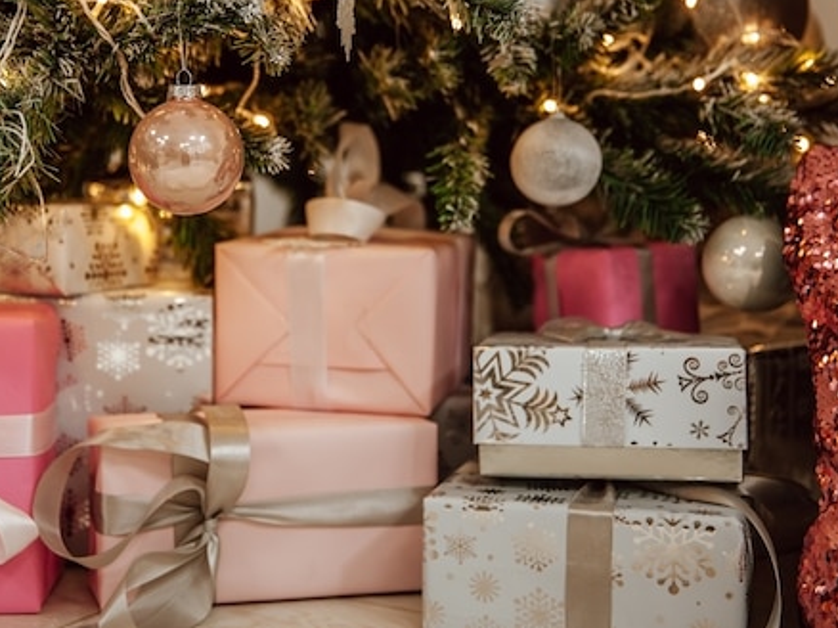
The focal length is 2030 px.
Q1. Estimate the depth separation of the large pink wrapped present at pixel <341, 320> relative to the rose gold bauble at pixel <186, 154>. In meters, please. Leave out the unit.
A1. 0.20

Q2. Does the camera see the kraft paper wrapped gift at pixel <611, 403> from a shorter distance than the pink gift box with gold ribbon at pixel <618, 286>?
A2. yep

Q3. What is the direct line distance between the rose gold bauble at pixel <186, 154> and the large pink wrapped present at pixel <341, 320> in meters? Leave out the unit.
A3. 0.25

Q4. In this photo, does pixel <381, 343> lie less than 0.8 m from the point the shot was taken from?
A4. nope

Q5. Verify: pixel <161, 259> has smaller depth from the camera than pixel <182, 198>.
A5. nope

Q6. So how far away from us is pixel <33, 341> in this picture in meters? Leave out the unit.
A6. 1.33

Q7. what is distance between the kraft paper wrapped gift at pixel <611, 403> and the pink gift box with gold ribbon at pixel <618, 286>
In meters, please. Leave out the unit.
A7. 0.22

